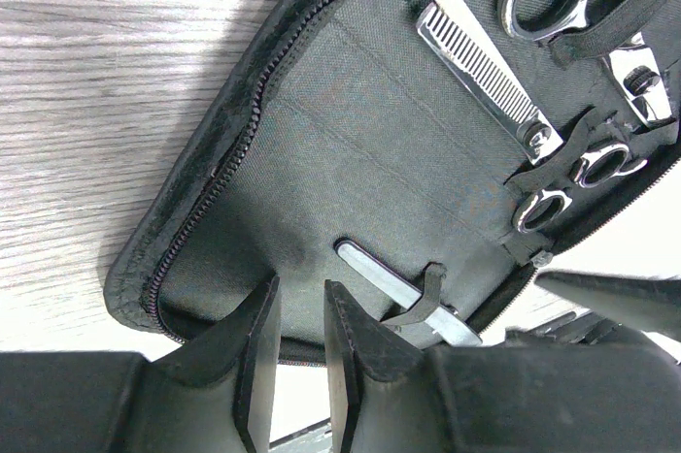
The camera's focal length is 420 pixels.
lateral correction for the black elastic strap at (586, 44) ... Right
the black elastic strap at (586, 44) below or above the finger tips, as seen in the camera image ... Above
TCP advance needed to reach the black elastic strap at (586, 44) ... 0.041 m
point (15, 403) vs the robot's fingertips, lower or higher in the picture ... Lower
